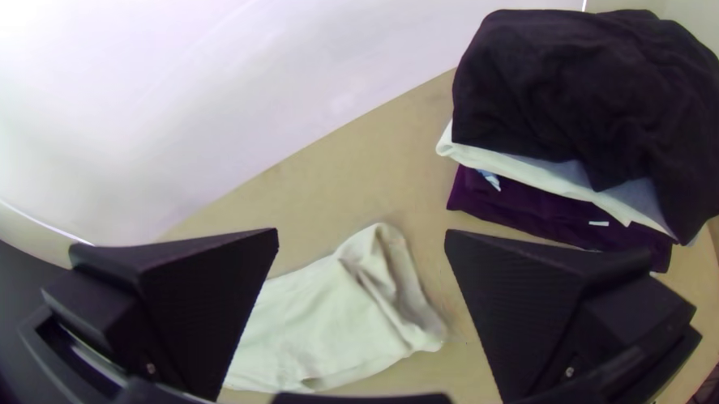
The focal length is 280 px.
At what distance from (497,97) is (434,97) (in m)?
0.22

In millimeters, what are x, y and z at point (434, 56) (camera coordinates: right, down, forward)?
(154, -291, 492)

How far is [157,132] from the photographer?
0.44 m

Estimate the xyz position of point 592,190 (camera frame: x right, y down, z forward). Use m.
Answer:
(0.199, -0.002, 0.178)

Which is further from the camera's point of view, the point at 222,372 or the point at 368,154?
the point at 368,154

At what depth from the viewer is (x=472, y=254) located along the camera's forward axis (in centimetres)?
8.8

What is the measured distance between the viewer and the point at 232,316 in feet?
0.24

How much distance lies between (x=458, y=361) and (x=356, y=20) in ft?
1.70

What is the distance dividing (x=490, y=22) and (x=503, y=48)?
64mm

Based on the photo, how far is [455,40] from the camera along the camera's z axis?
469mm

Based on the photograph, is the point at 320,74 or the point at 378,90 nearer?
the point at 320,74

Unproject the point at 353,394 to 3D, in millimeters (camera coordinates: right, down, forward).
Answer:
(-10, 265, 313)

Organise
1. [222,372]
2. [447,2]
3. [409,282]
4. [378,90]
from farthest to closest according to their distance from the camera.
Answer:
[378,90]
[447,2]
[409,282]
[222,372]

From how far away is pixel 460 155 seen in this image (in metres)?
0.26

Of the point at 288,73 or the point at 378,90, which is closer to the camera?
the point at 288,73

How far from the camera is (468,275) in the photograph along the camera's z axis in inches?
3.58

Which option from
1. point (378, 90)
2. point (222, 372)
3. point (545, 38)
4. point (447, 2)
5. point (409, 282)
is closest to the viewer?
point (222, 372)

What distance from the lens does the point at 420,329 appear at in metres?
0.31

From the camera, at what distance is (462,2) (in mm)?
392

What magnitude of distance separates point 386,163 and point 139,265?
0.37 meters

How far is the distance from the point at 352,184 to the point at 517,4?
52.1 centimetres

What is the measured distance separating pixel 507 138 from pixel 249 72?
0.41 m

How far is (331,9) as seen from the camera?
1.164 ft
